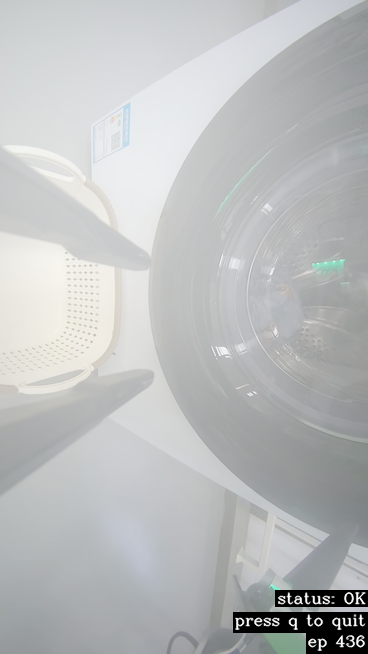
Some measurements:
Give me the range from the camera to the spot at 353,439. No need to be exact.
About 242 millimetres from the camera.

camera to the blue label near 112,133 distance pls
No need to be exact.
Estimated at 402 millimetres.

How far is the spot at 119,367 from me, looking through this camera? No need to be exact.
That's 468 millimetres.

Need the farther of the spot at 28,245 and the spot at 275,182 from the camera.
Farther: the spot at 28,245

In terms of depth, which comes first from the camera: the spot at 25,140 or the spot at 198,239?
Closer: the spot at 198,239

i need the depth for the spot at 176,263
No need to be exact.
Close to 318 millimetres.

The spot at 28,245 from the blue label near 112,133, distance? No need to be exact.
Roughly 235 millimetres.

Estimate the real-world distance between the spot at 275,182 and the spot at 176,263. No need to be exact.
About 147 millimetres.

